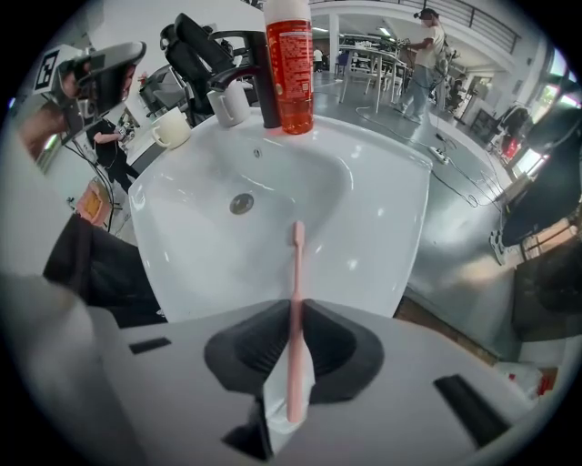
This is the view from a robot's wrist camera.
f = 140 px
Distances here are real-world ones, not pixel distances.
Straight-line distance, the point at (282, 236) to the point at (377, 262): 18.8 cm.
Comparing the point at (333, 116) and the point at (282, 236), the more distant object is the point at (333, 116).
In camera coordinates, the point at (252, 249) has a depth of 26.7 cm.
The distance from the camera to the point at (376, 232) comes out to 13.4 cm.
